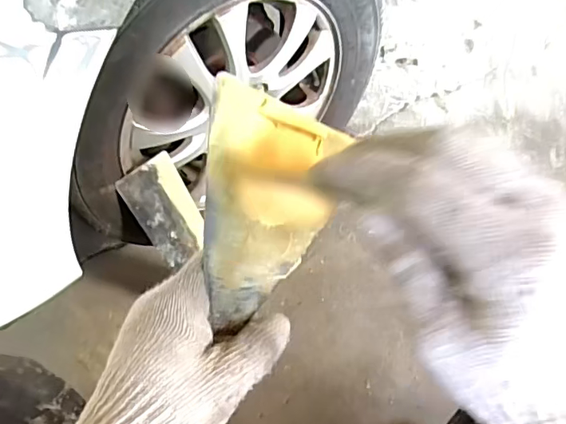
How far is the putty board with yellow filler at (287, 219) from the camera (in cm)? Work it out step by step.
Endpoints: (257, 88), (218, 335)
Actual span ~ 13.2 cm
Span in the image = sqrt((257 - 218)**2 + (335 - 88)**2) = 250 px
Focal length ~ 520 px
Distance = focal length * actual span / span in the image = 520 * 13.2 / 250 = 27.5 cm
